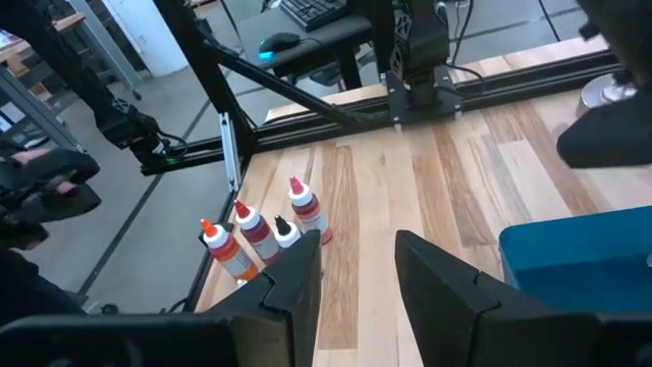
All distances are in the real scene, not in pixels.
The segment joining point (x=133, y=225) and point (x=12, y=95) has a length of 1.78 m.
The segment joining point (x=419, y=295) and point (x=484, y=129) has a length of 0.53 m.
The segment joining point (x=162, y=228) and point (x=55, y=230) has a length of 1.02 m.
